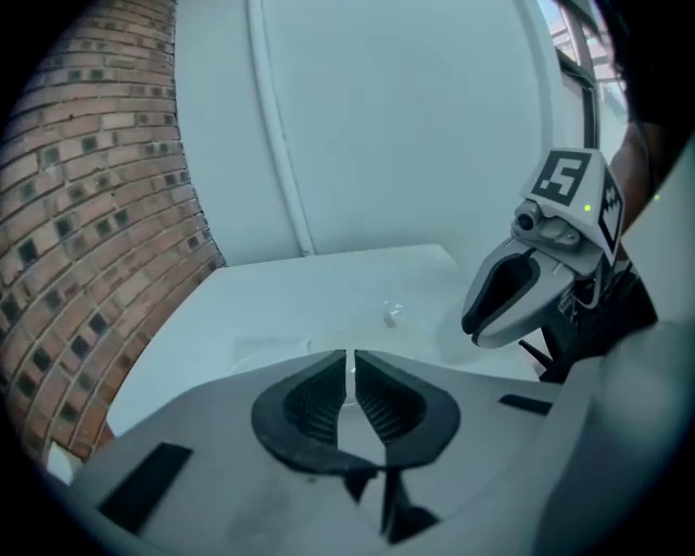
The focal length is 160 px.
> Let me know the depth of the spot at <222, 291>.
approx. 408mm
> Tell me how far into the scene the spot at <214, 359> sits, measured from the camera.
approx. 224mm
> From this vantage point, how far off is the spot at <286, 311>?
approx. 315mm
